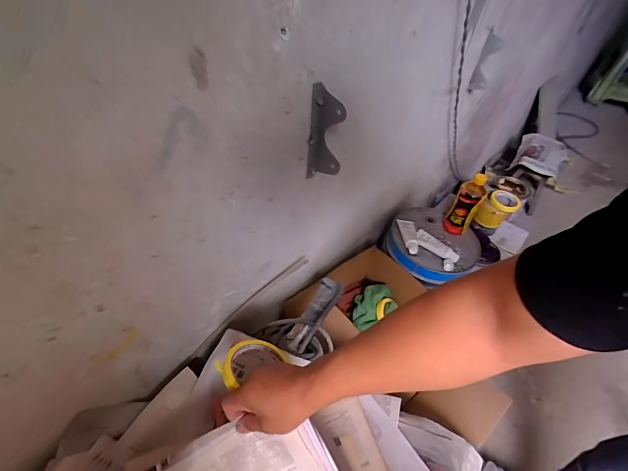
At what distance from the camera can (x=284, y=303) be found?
83.0cm

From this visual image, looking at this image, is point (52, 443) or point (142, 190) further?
point (52, 443)

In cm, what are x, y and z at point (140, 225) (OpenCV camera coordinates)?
(-20.6, -1.2, 41.0)

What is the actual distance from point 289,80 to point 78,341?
435 mm

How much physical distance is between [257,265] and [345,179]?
1.157 ft

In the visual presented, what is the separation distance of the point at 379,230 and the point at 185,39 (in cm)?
85.3

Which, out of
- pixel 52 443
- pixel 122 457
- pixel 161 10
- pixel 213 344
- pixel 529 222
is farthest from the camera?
pixel 529 222

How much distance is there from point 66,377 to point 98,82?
0.384 metres

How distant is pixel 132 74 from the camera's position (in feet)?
1.039

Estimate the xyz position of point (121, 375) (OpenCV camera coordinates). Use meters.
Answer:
(-0.301, 0.220, 0.541)

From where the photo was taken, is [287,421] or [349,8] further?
[349,8]

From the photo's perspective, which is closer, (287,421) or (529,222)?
(287,421)

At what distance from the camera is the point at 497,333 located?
29.9 centimetres

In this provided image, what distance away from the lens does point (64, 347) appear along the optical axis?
0.430 meters

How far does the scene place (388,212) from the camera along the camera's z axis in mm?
1054

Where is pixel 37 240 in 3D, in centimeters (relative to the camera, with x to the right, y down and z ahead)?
(-26.7, 0.5, 33.3)

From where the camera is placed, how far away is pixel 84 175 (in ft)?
1.076

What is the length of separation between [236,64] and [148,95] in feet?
0.348

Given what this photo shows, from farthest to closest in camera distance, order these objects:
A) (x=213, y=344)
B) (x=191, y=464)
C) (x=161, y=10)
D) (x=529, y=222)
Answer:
(x=529, y=222), (x=213, y=344), (x=191, y=464), (x=161, y=10)

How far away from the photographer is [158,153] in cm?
38.1

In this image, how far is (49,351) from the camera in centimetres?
41.7

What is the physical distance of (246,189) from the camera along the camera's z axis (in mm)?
511

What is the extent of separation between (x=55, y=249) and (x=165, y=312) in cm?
21.5
